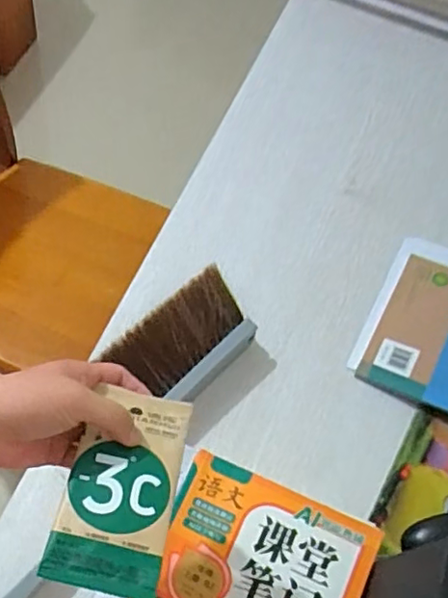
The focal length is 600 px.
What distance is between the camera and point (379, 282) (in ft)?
2.472

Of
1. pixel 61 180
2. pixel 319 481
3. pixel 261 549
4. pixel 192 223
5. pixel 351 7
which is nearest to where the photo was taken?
pixel 261 549

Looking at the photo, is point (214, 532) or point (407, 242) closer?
point (214, 532)

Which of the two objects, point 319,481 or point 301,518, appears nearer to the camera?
point 301,518

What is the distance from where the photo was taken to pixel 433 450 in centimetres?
64.9

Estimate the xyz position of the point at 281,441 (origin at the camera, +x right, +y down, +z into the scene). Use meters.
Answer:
(0.061, 0.153, 0.630)

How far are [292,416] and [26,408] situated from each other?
0.364 meters

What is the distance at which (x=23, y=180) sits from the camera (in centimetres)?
119.7

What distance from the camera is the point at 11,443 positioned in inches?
13.91

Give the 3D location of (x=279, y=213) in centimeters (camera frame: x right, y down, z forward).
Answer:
(6.6, -9.9, 79.8)

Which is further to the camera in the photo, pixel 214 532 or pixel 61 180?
pixel 61 180

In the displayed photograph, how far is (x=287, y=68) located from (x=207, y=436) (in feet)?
1.796

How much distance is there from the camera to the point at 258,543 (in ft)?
1.730

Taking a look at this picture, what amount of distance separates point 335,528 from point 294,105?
1.878 ft

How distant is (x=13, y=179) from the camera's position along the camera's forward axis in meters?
1.194

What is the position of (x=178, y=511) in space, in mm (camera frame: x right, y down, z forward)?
(-41, 199, 532)

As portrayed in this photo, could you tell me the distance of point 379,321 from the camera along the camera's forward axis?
721 mm

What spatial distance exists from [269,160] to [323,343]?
0.270 m

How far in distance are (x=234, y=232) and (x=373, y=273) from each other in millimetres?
173

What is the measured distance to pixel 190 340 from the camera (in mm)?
635

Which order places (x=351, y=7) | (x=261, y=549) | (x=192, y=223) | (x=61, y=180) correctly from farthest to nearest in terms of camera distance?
(x=61, y=180) > (x=351, y=7) > (x=192, y=223) > (x=261, y=549)

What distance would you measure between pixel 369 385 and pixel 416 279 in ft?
0.518

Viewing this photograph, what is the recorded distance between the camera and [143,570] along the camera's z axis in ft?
1.101
